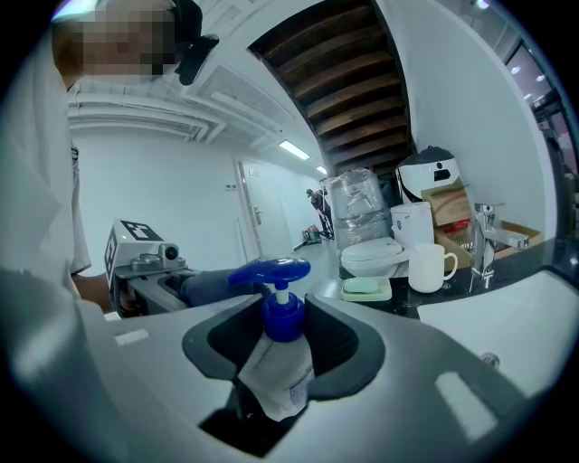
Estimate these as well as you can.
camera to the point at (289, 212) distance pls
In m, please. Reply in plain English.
The distance between the lens and the point at (289, 212) is 3.12 m.
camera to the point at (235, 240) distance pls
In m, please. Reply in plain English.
The distance between the lens and the point at (235, 240) is 1.92 m.
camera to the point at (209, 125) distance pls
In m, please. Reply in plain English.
The distance between the lens and the point at (209, 125) is 1.49 m.
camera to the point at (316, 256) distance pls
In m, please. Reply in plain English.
The distance between the lens and the point at (316, 256) is 2.34 m.
